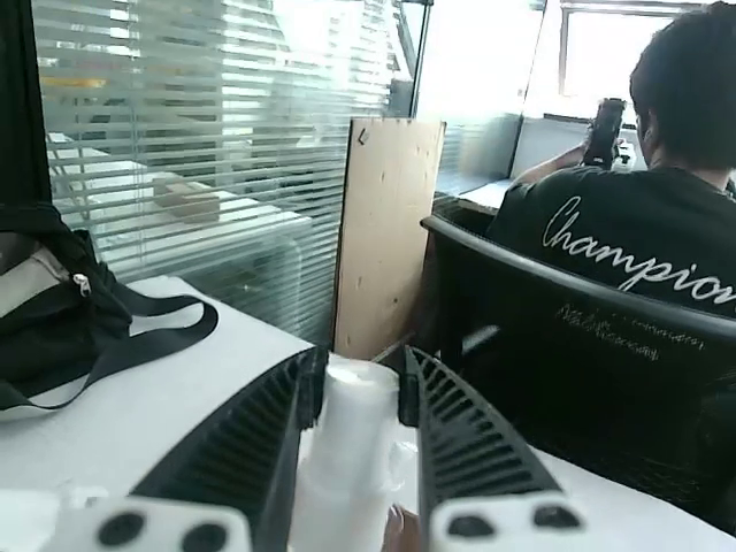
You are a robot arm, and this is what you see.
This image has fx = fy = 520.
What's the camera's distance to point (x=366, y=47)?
118.8 cm

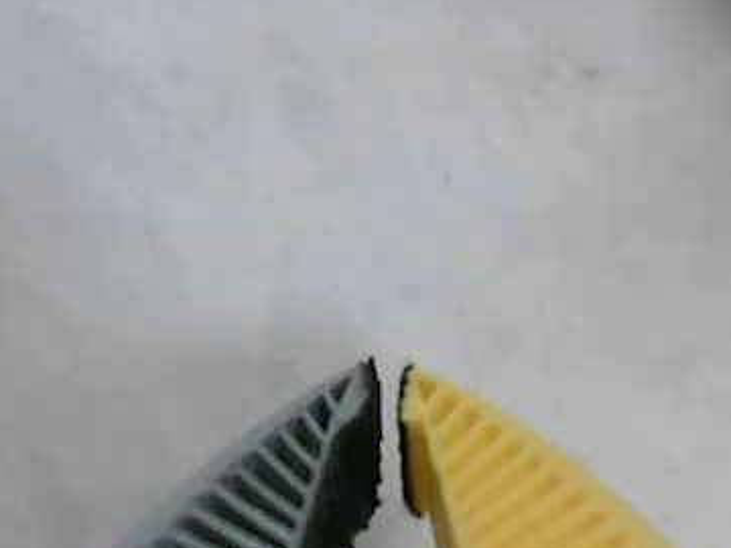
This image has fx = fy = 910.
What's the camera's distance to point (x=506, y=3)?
17.9 cm

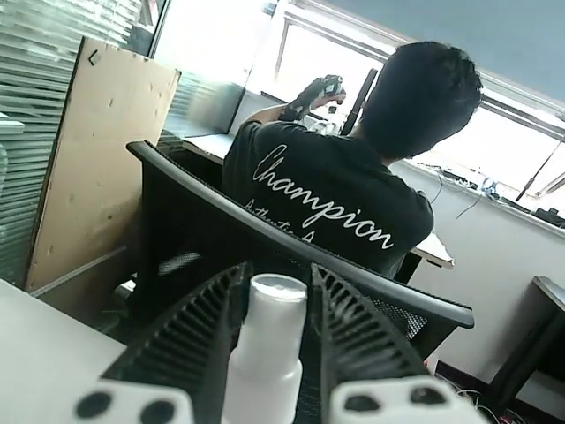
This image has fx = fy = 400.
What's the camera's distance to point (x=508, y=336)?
224.8 cm

